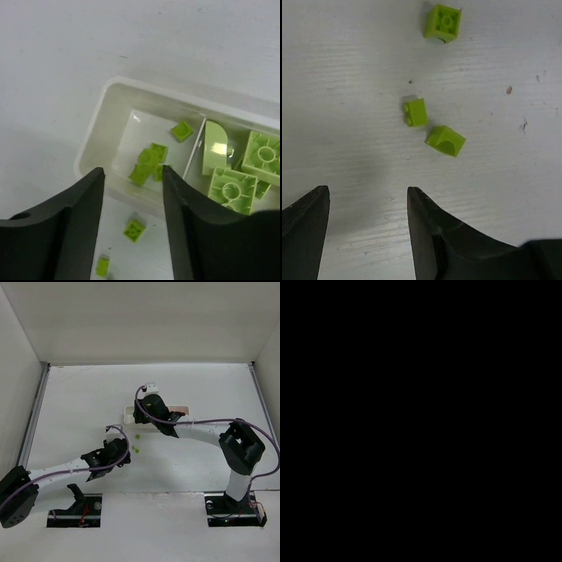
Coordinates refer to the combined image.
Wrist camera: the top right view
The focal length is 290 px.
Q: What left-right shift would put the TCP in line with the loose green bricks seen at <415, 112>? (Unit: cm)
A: right 2.5cm
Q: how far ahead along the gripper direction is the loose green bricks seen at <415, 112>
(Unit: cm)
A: approx. 4.8cm
